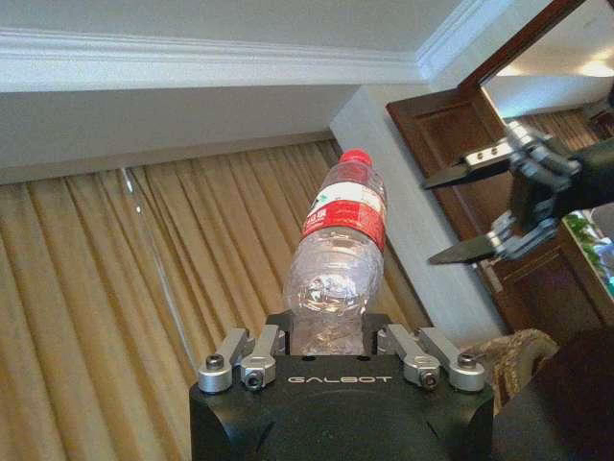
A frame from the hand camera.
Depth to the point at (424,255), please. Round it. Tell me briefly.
Close to 8 feet.
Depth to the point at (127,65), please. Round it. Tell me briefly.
Close to 5 feet.
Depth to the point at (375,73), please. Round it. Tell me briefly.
Close to 8 feet.
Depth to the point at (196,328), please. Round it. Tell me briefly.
Close to 7 feet.
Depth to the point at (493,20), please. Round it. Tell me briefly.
Close to 8 feet.
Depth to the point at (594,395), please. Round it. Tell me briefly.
Close to 2 feet.
